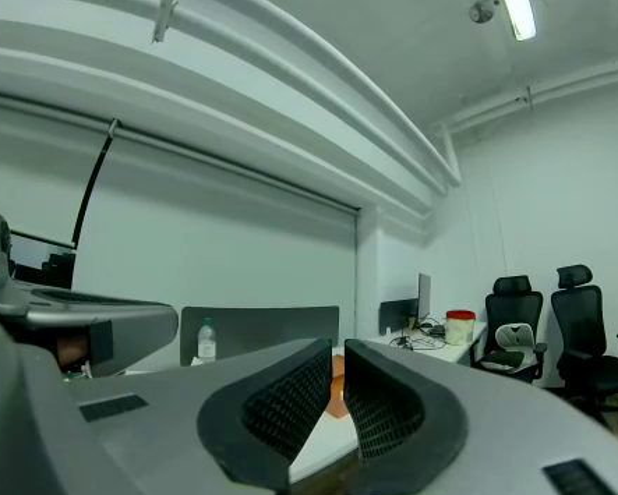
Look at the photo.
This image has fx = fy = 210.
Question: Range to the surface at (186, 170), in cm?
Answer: approx. 105.6 cm

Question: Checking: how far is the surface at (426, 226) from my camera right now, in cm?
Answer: approx. 225.3 cm

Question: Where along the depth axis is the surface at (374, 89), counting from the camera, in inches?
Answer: approx. 33.5 in

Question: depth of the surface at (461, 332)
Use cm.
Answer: approx. 103.8 cm

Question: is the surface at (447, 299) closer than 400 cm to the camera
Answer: yes

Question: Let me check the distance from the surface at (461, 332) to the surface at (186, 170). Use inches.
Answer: approx. 72.8 in

